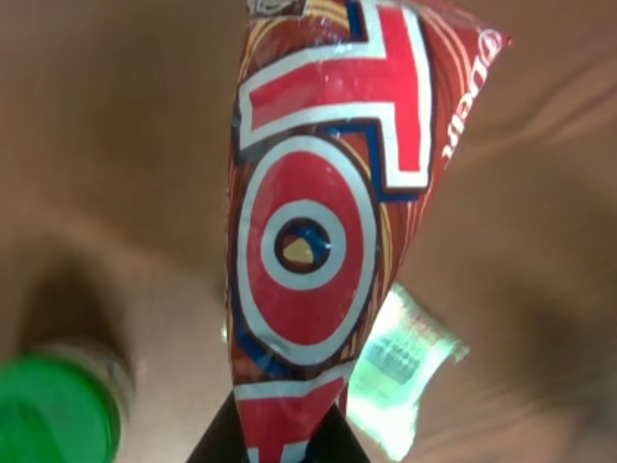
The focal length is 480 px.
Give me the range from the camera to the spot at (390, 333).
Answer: approx. 29.1 centimeters
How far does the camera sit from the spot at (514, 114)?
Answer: approx. 36.2 centimeters
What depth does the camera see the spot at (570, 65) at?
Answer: approx. 38.2 centimeters
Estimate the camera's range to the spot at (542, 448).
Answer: approx. 32.9 centimeters
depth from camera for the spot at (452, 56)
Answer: approx. 7.8 centimeters
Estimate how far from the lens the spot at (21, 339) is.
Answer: approx. 25.1 centimeters
